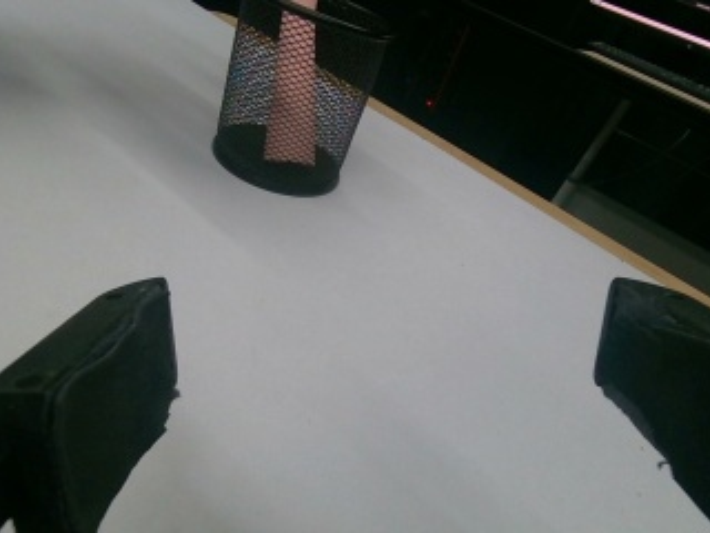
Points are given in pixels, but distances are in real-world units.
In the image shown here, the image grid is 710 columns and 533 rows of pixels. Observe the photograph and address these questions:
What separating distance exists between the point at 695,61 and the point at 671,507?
1.535m

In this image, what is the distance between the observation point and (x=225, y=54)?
0.458 metres

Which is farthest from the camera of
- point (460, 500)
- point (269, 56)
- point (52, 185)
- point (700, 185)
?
point (700, 185)

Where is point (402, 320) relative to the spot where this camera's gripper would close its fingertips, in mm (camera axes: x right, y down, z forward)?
(16, 19, 116)

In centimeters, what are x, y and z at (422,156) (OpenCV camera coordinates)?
(5.8, -9.5, 41.9)

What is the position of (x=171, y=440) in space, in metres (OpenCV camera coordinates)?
(-0.055, 0.052, 0.143)

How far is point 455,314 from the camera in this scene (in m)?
0.247

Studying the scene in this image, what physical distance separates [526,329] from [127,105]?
27.8 cm

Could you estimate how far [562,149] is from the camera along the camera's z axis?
1.589 meters

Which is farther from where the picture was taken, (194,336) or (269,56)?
(269,56)

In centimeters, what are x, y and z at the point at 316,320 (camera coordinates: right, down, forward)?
(-1.7, 2.3, 20.7)

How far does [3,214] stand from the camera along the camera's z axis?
0.191m

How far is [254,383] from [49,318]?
0.238 feet

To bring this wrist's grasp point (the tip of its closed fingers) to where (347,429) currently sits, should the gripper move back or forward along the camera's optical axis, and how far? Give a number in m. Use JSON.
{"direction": "forward", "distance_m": 0.056}

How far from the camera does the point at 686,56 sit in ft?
4.363

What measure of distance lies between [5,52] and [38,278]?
0.222 meters

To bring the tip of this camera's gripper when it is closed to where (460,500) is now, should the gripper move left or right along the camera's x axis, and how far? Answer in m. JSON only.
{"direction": "right", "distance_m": 0.029}

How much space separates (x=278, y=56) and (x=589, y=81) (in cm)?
96.9

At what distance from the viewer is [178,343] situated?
173 mm

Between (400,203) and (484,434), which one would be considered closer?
(484,434)

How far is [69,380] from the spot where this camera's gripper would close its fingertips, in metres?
0.069

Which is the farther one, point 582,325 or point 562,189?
point 562,189

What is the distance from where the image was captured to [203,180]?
0.869ft

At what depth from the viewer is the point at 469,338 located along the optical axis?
0.235 m

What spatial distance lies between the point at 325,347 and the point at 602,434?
0.128 m

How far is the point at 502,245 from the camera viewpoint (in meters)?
0.334

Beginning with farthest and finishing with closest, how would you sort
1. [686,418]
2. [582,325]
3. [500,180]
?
[500,180]
[582,325]
[686,418]
